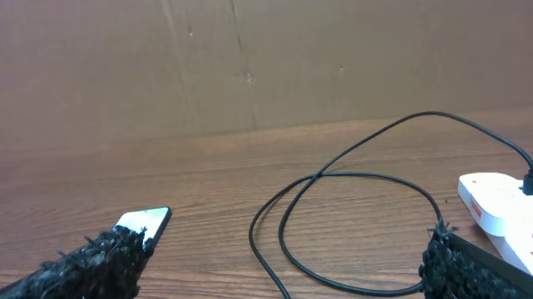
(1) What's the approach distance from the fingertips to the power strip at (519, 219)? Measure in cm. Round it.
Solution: In the gripper's forward direction, the gap from the tips to the power strip at (519, 219) measures 14 cm.
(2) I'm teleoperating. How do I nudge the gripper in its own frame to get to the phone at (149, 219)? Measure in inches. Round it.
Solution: The fingertips will meet the phone at (149, 219) after a gripper-frame move of 8 in to the left, 8 in down and 10 in forward.
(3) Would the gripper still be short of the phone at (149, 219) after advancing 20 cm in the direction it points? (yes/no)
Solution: yes
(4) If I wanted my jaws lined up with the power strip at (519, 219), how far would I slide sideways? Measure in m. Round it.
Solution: The left-right offset of the power strip at (519, 219) with respect to the end effector is 0.21 m to the right.
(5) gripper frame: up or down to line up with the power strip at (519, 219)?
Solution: To aim directly at the power strip at (519, 219), the end effector must shift, in its own frame, down.
